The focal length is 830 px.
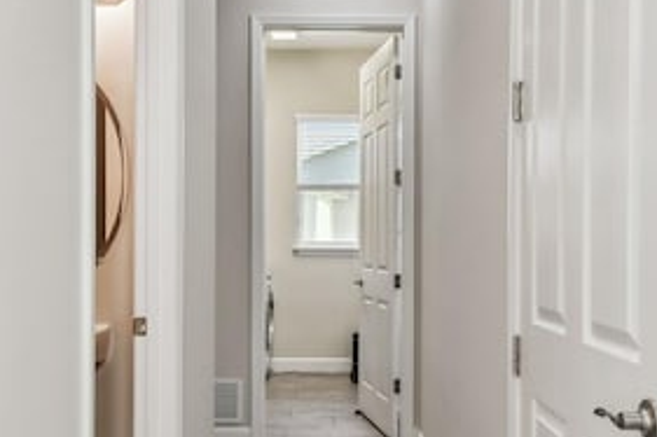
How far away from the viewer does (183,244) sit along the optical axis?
98.8 inches

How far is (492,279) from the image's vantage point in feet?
7.76

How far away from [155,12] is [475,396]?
1548mm

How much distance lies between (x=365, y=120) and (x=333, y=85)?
2.11 metres

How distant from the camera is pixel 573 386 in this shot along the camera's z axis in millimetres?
1574

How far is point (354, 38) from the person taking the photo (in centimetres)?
690

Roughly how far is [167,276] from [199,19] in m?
0.98

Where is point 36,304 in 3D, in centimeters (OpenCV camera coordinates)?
(-45, 13, 128)

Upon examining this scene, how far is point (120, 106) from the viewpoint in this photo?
3.15 m

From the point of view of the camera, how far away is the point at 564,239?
164 centimetres

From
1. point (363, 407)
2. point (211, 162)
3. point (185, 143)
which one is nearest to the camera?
point (185, 143)

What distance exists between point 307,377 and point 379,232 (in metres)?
2.53

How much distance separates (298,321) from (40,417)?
6142mm

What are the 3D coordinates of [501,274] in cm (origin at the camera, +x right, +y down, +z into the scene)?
(47, 15, 223)

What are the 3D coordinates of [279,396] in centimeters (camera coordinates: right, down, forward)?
(-37, 134, 618)

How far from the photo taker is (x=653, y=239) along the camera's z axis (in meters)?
1.20

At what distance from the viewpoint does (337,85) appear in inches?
294

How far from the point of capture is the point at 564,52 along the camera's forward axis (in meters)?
1.65

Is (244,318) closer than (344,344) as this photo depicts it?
Yes

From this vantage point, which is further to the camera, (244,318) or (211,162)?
(244,318)

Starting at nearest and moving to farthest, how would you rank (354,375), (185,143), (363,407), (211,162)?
(185,143) < (211,162) < (363,407) < (354,375)

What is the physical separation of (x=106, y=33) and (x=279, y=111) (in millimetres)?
4343

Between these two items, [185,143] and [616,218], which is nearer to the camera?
[616,218]
